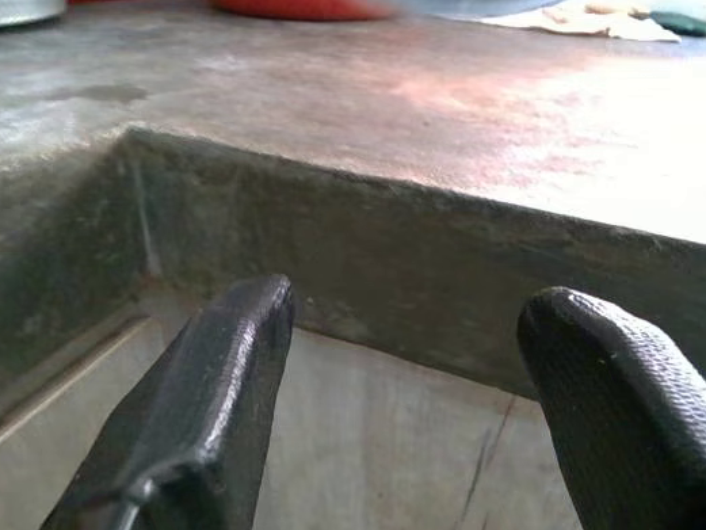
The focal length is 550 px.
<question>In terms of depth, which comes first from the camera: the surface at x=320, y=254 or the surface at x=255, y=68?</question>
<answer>surface at x=320, y=254</answer>
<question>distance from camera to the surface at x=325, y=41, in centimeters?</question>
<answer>41.7</answer>
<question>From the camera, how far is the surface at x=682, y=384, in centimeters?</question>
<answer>6.5</answer>
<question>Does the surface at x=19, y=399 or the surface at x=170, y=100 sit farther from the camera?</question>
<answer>surface at x=170, y=100</answer>
